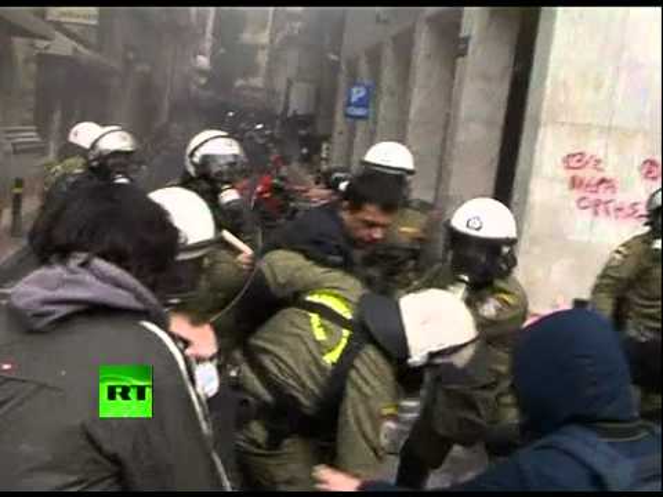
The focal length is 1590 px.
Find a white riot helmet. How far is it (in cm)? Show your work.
Location: (421, 326)
Endpoints: (361, 314), (477, 337)
Span in pixels = √((477 − 361)² + (337 − 314)²) = 118 px
Physical span ≈ 34.4 cm
Depth = focal length × physical span ÷ span in pixels = 1590 × 34.4 ÷ 118 = 463.5 cm
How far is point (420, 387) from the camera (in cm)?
475.6
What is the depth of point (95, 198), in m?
4.245
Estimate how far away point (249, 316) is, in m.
5.438
